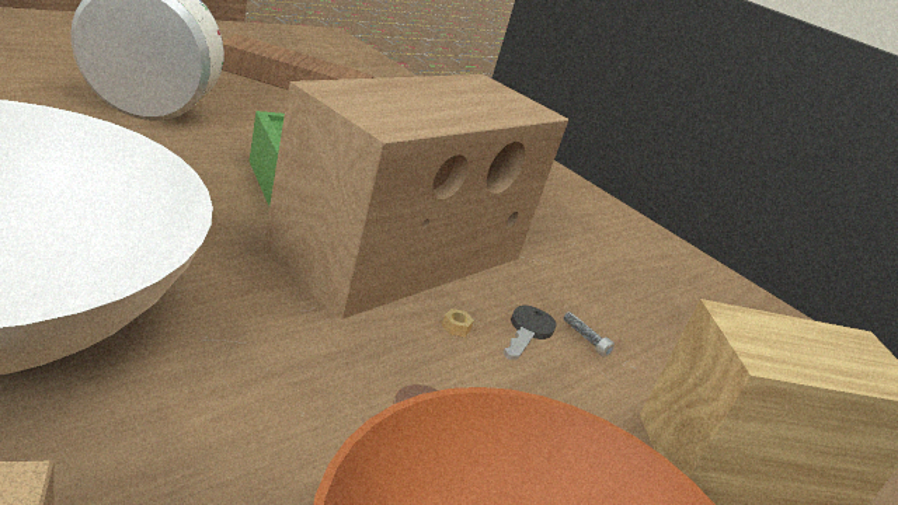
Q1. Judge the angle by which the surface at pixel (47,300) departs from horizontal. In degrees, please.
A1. 0 degrees

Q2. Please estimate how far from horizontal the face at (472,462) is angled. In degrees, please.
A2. 33 degrees

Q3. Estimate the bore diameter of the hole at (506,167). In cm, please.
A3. 2.9cm

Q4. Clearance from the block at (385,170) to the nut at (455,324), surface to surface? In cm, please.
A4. 2.3cm

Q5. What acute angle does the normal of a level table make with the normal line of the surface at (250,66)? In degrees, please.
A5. 90 degrees

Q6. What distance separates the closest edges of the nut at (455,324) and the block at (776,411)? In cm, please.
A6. 8.9cm

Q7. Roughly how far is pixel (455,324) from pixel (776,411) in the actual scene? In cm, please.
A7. 14.4cm

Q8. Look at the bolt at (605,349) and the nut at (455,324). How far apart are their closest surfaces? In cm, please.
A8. 5.6cm

